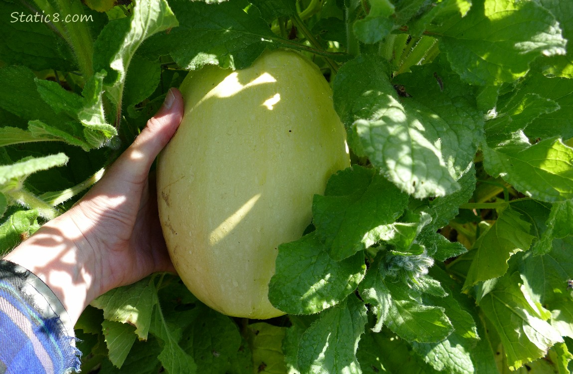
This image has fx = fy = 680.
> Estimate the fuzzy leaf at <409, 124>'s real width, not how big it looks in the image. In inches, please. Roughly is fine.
roughly 3in
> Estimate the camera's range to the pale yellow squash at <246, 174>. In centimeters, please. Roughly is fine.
roughly 52cm
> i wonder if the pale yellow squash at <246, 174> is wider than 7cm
yes
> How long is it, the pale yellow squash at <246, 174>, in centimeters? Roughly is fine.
roughly 20cm
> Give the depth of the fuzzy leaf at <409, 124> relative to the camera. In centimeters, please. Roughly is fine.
roughly 47cm
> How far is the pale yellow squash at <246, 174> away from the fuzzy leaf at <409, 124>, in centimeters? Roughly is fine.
roughly 13cm
